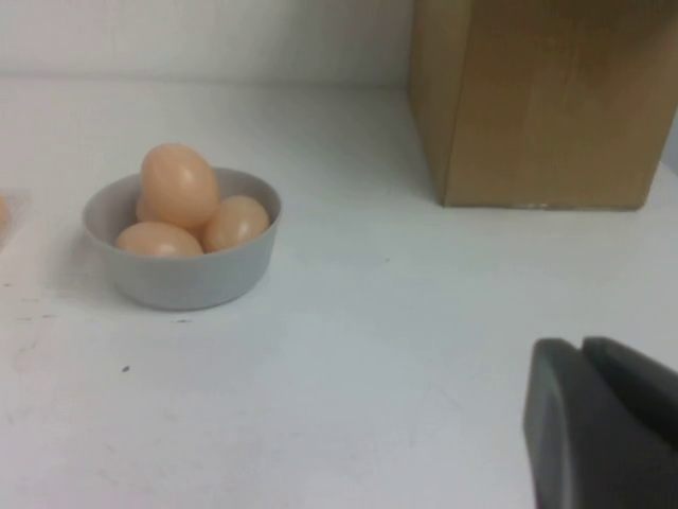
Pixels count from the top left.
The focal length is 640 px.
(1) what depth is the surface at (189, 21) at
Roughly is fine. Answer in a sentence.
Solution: It's 70 centimetres away.
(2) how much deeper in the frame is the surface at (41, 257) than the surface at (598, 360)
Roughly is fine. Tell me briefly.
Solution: Close to 33 centimetres.
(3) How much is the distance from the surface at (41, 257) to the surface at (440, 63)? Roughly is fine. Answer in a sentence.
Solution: My estimate is 34 centimetres.
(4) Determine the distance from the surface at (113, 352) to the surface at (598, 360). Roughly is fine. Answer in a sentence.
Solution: It's about 30 centimetres.
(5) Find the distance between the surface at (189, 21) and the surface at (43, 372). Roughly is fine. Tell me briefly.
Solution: Estimated: 49 centimetres.
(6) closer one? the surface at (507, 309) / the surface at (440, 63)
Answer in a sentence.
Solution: Pretty sure it's the surface at (507, 309).
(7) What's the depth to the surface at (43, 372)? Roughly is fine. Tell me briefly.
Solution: About 34 centimetres.
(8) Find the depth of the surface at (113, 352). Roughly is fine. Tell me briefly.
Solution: Roughly 35 centimetres.
